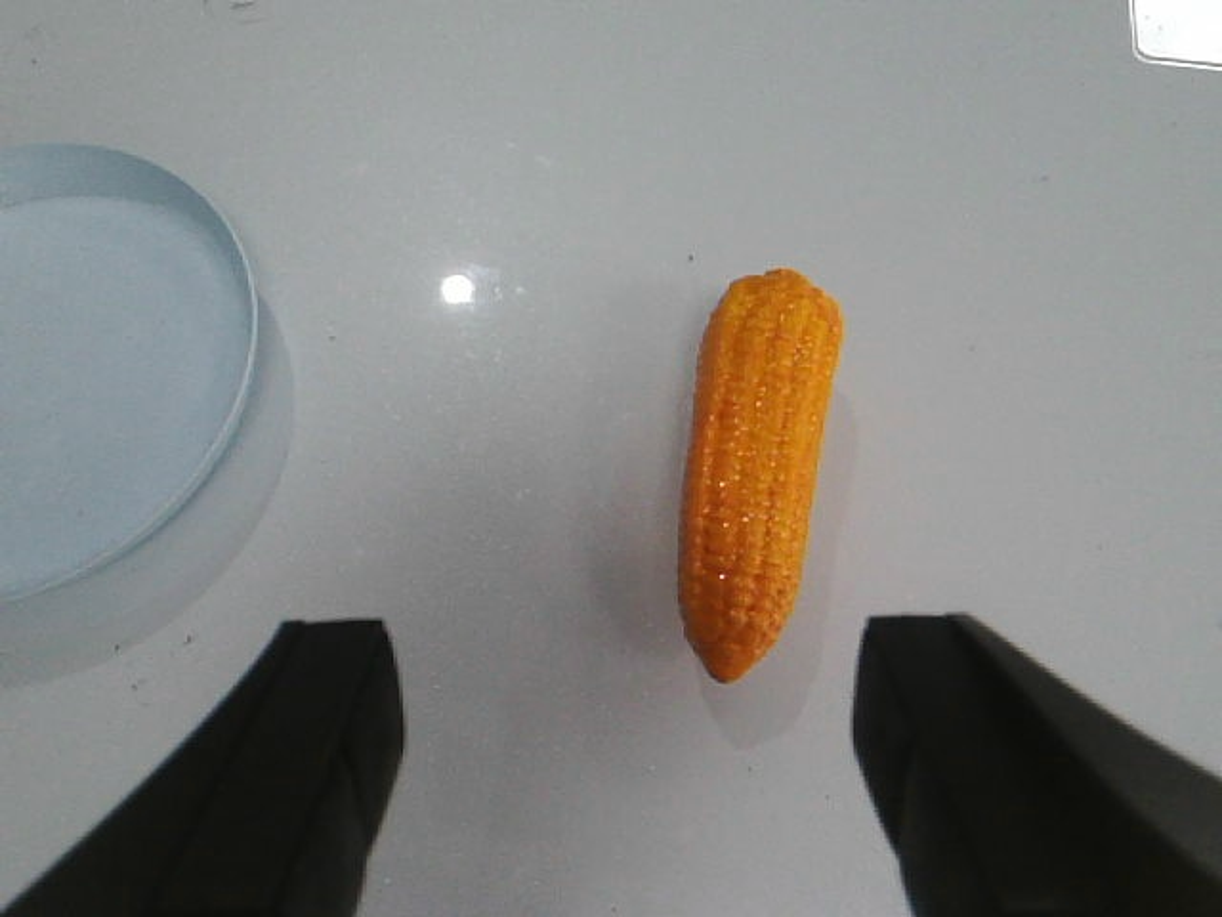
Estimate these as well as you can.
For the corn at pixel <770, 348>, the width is 1.6 inches.
